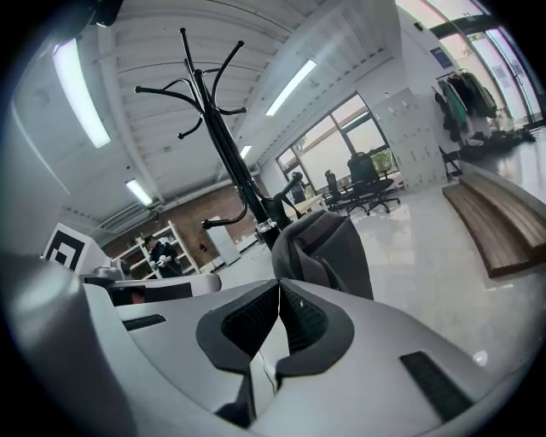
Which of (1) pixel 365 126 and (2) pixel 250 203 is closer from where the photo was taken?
(2) pixel 250 203

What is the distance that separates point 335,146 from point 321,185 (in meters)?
1.313

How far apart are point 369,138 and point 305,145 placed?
1918 mm

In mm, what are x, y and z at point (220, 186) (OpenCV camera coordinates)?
(-2030, -1091, 4235)

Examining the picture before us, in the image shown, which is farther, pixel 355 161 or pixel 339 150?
pixel 339 150

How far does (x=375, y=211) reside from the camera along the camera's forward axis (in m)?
2.106

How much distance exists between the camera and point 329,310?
0.061m

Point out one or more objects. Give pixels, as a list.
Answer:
- backpack (328, 252)

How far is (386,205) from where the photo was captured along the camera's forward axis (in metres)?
2.020

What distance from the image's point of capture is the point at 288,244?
0.220 metres

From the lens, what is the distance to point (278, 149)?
4.349 meters

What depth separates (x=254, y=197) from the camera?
327mm

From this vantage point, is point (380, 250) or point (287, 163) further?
point (287, 163)

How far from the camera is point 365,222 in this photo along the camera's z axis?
2.010 metres

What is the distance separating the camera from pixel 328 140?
3195 mm

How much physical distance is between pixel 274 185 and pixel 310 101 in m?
3.263

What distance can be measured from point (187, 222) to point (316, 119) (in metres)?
4.899

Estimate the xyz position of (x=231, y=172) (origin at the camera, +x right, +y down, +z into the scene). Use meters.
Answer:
(-0.119, -0.114, 0.309)
